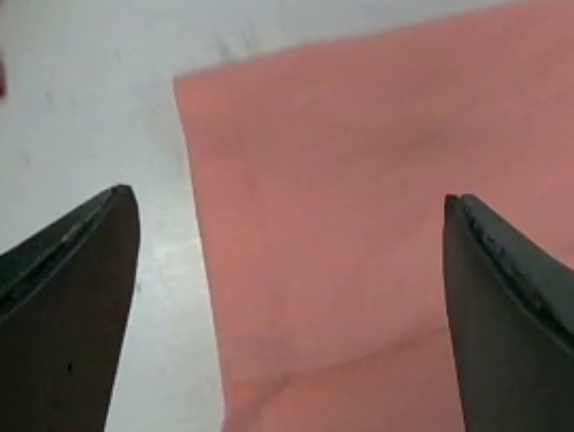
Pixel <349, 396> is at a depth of 37.2 cm.
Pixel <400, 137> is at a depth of 38.1 cm.
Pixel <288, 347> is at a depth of 37.6 cm.
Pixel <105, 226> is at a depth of 12.9 cm.
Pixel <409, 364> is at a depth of 37.0 cm.
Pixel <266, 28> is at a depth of 39.2 cm.
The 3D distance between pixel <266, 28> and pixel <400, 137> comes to 8.2 cm.
